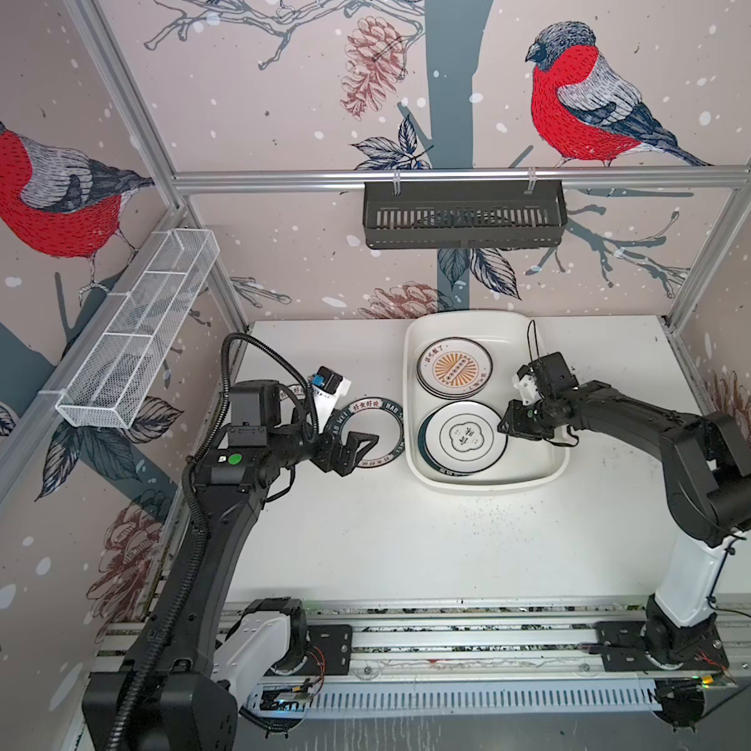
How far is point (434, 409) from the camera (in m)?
1.028
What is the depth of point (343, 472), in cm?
68.4
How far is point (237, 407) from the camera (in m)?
0.586
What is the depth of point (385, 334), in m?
1.232
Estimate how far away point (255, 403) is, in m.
0.581
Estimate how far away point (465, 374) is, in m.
1.103
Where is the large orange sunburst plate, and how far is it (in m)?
(449, 368), 1.105 m
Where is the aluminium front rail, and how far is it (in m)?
(485, 633), 0.779 m
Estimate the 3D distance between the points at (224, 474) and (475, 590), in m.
0.510
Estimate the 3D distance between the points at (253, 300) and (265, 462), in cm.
78.9
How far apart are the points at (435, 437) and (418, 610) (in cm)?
33.5
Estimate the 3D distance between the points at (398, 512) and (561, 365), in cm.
43.1
